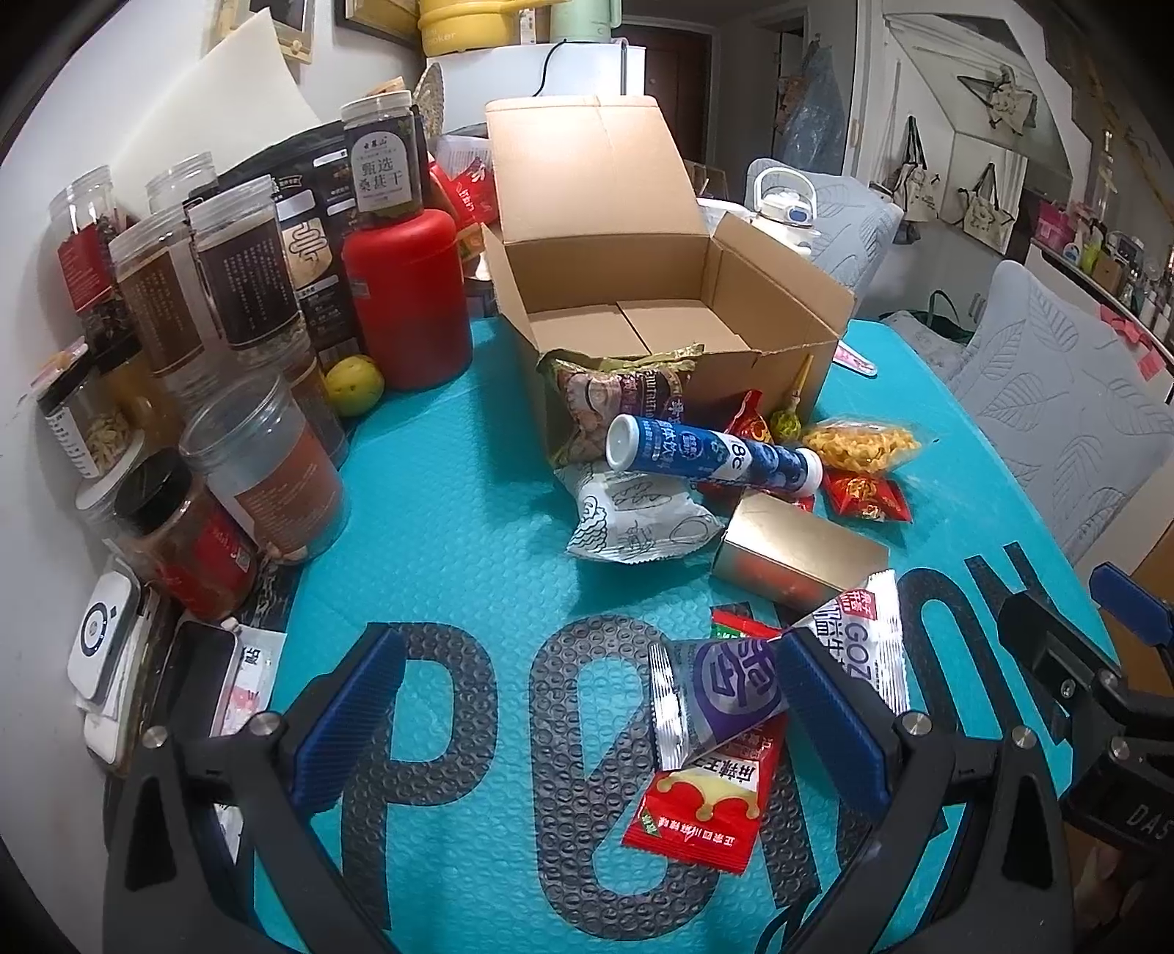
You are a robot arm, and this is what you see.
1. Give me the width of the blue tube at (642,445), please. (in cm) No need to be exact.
Close to 3 cm.
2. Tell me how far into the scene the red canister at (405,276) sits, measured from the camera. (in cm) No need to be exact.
Somewhere near 31 cm.
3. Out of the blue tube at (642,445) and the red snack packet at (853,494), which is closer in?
Pretty sure it's the blue tube.
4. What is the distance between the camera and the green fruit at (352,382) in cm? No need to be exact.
I'd say 34 cm.
